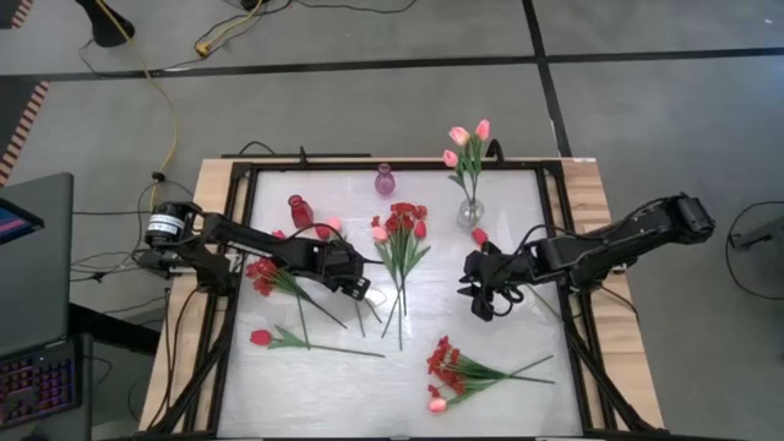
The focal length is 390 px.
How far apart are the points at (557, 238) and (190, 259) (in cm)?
72.9
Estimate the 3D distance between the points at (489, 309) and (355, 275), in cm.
29.2
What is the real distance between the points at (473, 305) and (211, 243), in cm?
52.7
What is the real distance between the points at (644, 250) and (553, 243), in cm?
21.0
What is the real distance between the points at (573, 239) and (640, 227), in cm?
10.9
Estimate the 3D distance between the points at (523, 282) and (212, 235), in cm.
59.9
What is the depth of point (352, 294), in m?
0.920
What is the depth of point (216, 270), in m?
0.890
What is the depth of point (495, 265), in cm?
74.5
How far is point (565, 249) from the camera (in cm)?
73.2
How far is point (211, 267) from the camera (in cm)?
86.8
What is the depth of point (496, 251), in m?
0.906
